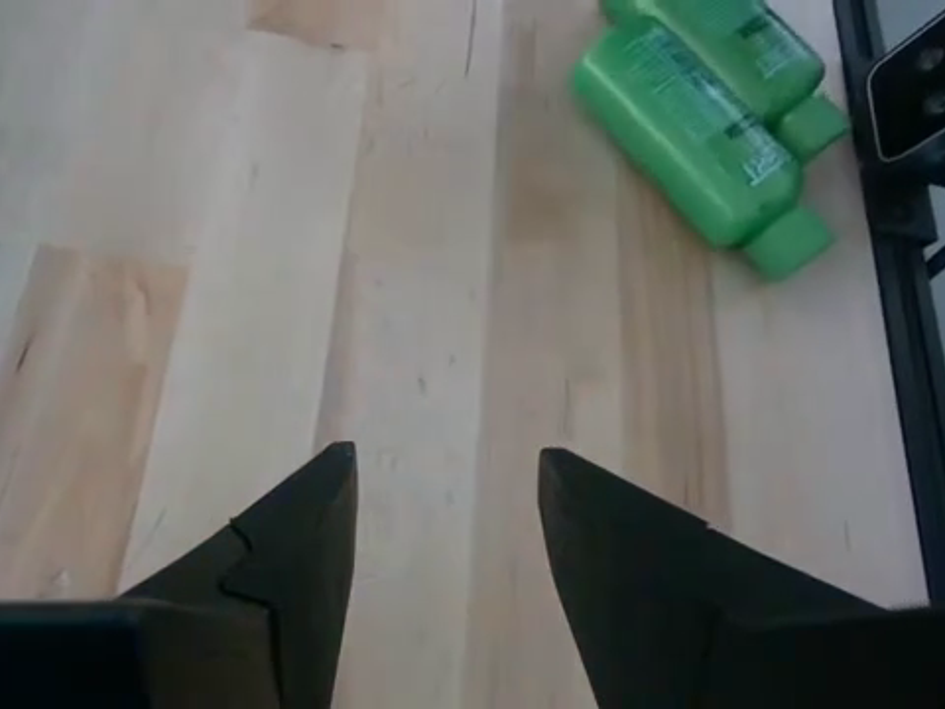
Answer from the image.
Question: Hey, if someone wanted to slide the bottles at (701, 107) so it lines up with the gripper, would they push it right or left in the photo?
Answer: Left

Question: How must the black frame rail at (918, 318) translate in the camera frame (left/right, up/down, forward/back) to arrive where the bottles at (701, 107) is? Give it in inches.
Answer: Left by 3.2 inches, then up by 2.7 inches, then back by 0.5 inches

